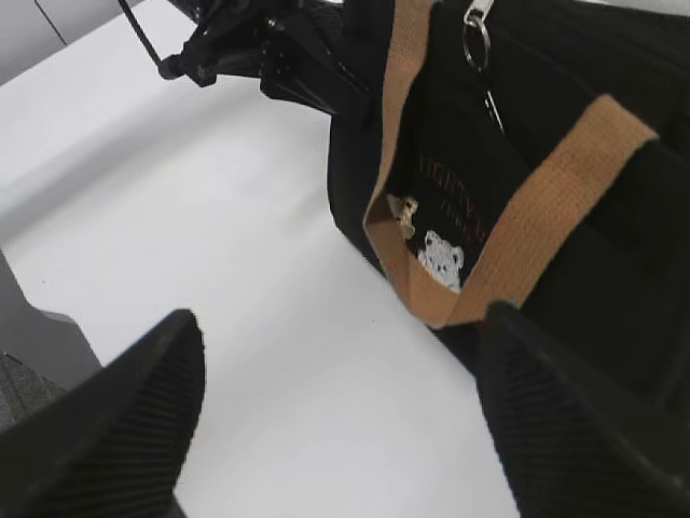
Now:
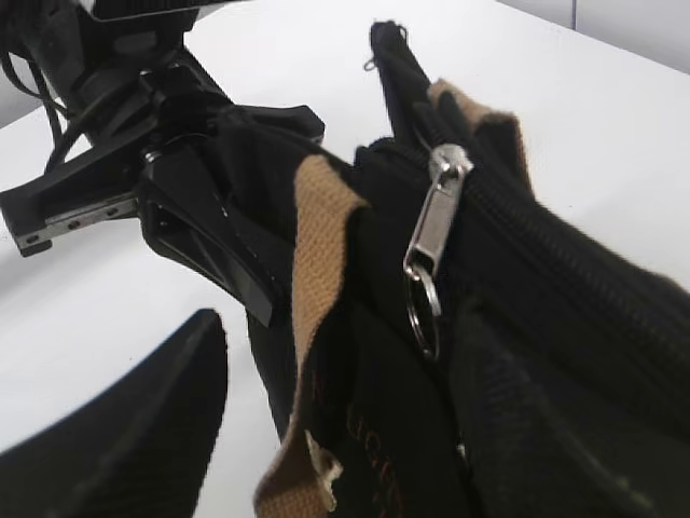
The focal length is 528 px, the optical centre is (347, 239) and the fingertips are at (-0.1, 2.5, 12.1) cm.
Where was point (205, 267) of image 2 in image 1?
[310, 99]
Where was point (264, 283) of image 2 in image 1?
[361, 91]
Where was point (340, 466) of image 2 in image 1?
[416, 203]
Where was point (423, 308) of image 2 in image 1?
[475, 47]
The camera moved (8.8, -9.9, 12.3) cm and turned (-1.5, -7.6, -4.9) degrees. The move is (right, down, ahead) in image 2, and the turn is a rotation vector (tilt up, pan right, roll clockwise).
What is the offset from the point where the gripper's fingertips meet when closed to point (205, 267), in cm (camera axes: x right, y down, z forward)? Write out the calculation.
In image 1: (310, 99)
Lens distortion: small
Without the rotation = (310, 99) rotated by (1.5, 7.6, 4.9) degrees = (393, 84)
Shift in x = 393 - 205 = 188 px
Pixels from centre = 393 - 347 = 46 px
Depth = (focal length * move right - pixels from centre * move ahead) / shift = (528 * 8.8 - 46 * 12.3) / 188 = (4646.4 - 565.8) / 188 = 4080.6 / 188 = 21.7 cm
Right of the camera = (x - centre x) * depth / focal length = (205 - 347) * 21.7 / 528 = -5.8 cm
Down from the camera = (y - centre y) * depth / focal length = (267 - 239) * 21.7 / 528 = 1.2 cm
Offset = (right, down, depth) - fingertips = (-5.8, 1.2, 21.7) - (-0.1, 2.5, 12.1) = (-5.7, -1.3, 9.6) cm
If I closed now, would that point be between the fingertips? no
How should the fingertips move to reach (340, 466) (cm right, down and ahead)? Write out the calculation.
In image 1: (416, 203)
Lens distortion: small
Without the rotation = (416, 203) rotated by (1.5, 7.6, 4.9) degrees = (493, 197)
Shift in y = 197 - 466 = -269 px
Pixels from centre = 197 - 239 = -42 px
Depth = (focal length * move down - pixels from centre * move ahead) / shift = (528 * (-9.9) - (-42) * 12.3) / (-269) = (-5227.2 - (-516.6)) / (-269) = -4710.6 / (-269) = 17.5 cm
Right of the camera = (x - centre x) * depth / focal length = (340 - 347) * 17.5 / 528 = -0.2 cm
Down from the camera = (y - centre y) * depth / focal length = (466 - 239) * 17.5 / 528 = 7.5 cm
Offset = (right, down, depth) - fingertips = (-0.2, 7.5, 17.5) - (-0.1, 2.5, 12.1) = (-0.1, 5.0, 5.4) cm
If I closed now, would that point be between the fingertips? no
